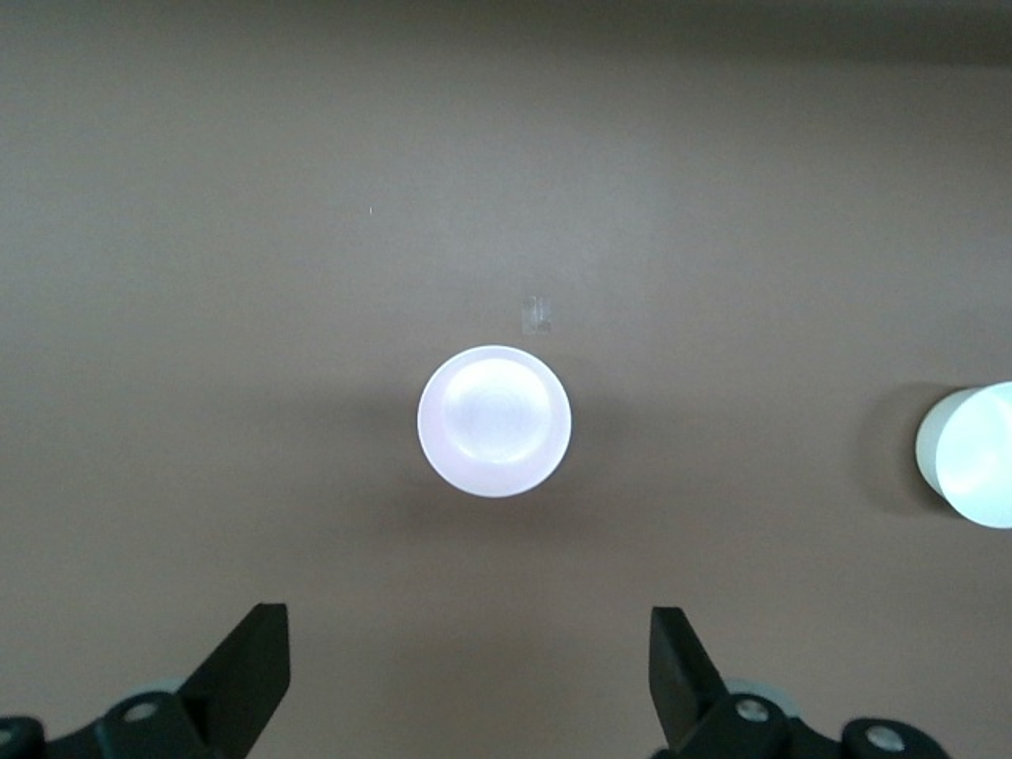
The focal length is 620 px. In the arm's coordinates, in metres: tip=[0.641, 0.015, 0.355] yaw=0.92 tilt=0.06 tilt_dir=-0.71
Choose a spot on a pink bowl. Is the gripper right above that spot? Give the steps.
Pink bowl: at (492, 422)
Spot straight below the gripper: (500, 397)
Offset right in the image ≈ -0.007 m
Offset up in the image ≈ -0.022 m
Image right, in the arm's axes = (cos(yaw), sin(yaw)) = (cos(0.92), sin(0.92)) = (0.606, 0.796)
Image up, in the arm's axes = (-sin(yaw), cos(yaw)) = (-0.796, 0.606)
Move = offset right × image right + offset up × image up = -0.007 × (0.606, 0.796) + (-0.022) × (-0.796, 0.606) = (0.013, -0.019) m
Goal = tip + move = (0.641, 0.015) + (0.013, -0.019) = (0.654, -0.004) m
Distance to move = √(0.013² + (-0.019)²) = 0.023 m
Lined up (within 0.02 m)? 0.023 ≥ 0.02, so no
